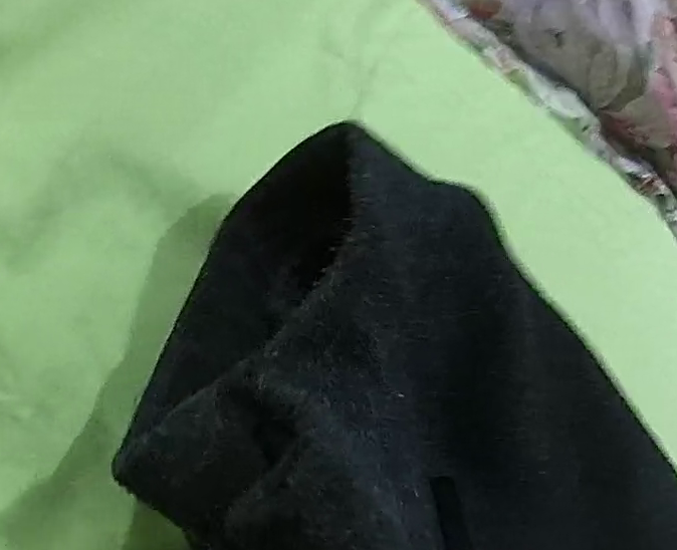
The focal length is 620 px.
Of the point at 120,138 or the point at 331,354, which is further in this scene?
the point at 120,138

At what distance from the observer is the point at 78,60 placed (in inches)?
5.78

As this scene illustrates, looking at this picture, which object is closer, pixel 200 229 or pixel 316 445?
pixel 316 445

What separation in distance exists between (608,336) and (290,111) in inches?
6.96

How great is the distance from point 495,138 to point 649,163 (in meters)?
0.203

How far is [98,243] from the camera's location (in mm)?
126

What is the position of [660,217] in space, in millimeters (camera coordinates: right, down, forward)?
(240, -48, 420)

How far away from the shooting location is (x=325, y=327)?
107 mm

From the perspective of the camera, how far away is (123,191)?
137 millimetres

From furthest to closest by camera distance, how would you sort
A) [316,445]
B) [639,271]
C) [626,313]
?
[639,271], [626,313], [316,445]

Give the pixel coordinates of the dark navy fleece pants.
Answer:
(376, 382)

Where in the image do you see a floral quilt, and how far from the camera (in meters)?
[637,59], 0.377 meters

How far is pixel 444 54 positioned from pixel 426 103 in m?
0.064

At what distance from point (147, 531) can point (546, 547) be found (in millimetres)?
81

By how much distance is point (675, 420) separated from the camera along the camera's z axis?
277 millimetres

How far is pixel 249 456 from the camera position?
0.307 ft

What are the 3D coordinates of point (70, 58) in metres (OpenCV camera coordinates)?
(-0.070, -0.058, 0.145)

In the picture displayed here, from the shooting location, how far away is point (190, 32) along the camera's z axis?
0.183 m

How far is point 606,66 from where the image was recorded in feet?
1.256
